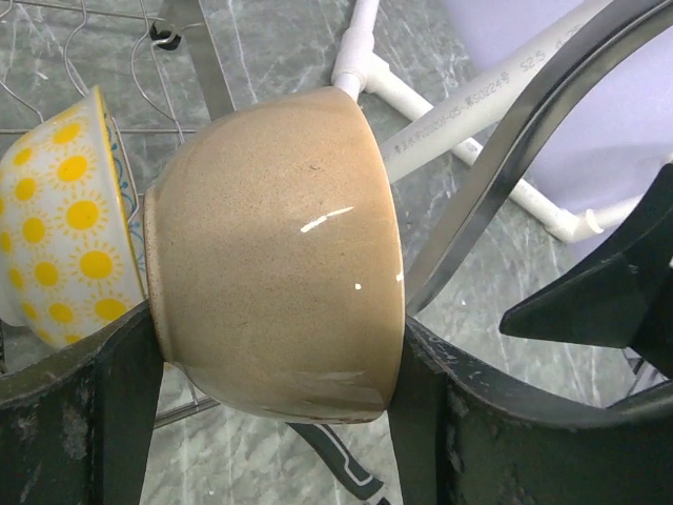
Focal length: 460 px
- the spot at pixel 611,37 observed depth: 12.7 cm.
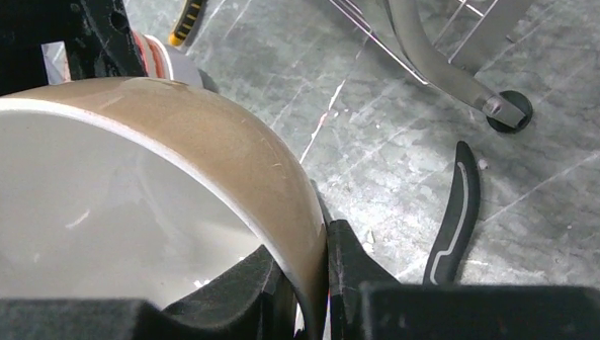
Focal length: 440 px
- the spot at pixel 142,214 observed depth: 17.2 cm.
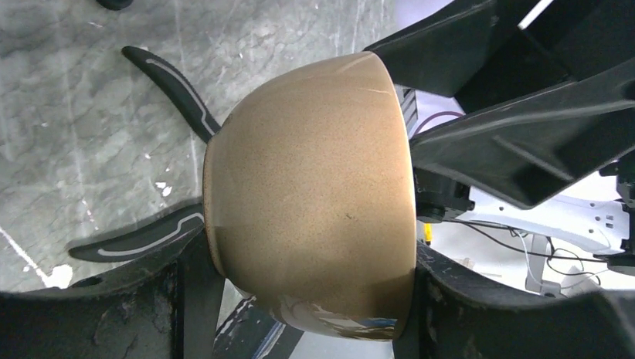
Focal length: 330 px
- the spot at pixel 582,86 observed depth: 12.1 cm.
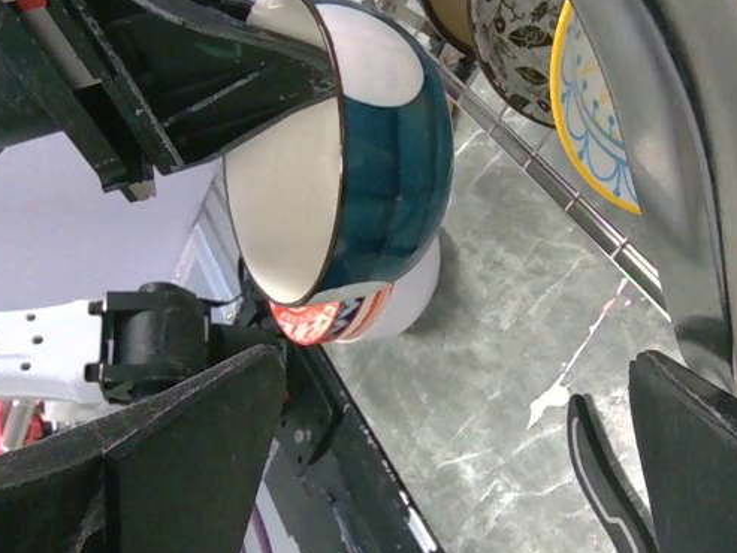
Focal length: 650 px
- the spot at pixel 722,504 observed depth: 8.4 cm.
